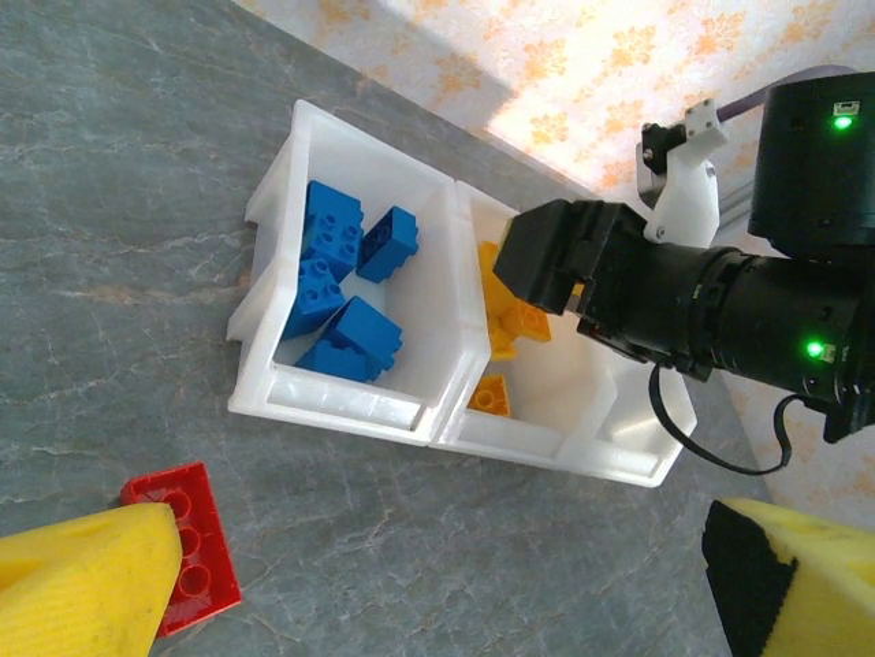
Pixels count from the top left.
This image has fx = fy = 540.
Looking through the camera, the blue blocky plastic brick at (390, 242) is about 36.0 cm away.
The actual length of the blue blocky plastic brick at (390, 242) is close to 5.6 cm.
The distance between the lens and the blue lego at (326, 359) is 30.0 cm.
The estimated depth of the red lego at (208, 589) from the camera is 22.6 cm.
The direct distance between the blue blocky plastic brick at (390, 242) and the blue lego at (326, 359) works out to 10.1 cm.
